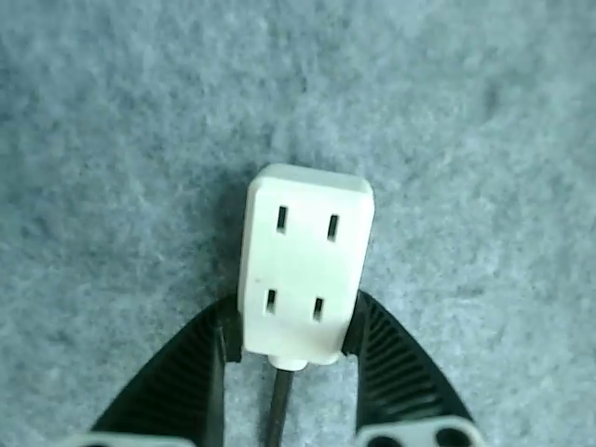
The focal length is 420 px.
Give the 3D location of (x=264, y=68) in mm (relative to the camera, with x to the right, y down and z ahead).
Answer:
(-11, -38, 102)

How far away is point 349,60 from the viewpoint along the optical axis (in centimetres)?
10.4

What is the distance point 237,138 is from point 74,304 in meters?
0.064

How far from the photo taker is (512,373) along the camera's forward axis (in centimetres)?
14.6

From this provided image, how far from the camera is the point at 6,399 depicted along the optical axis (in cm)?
12.3

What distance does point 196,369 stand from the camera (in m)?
0.090

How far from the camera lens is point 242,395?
133mm

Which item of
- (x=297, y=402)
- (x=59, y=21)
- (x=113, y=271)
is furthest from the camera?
(x=297, y=402)

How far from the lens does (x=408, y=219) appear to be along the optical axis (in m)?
0.121

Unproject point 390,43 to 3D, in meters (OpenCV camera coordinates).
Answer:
(0.020, -0.045, 0.104)

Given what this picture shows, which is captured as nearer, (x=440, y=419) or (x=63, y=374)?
(x=440, y=419)

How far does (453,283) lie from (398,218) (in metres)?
0.030

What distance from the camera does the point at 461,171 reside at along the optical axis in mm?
118

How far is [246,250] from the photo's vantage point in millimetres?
100

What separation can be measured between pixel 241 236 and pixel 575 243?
10.3 centimetres

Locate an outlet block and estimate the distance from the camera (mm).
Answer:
[304,252], 99 mm
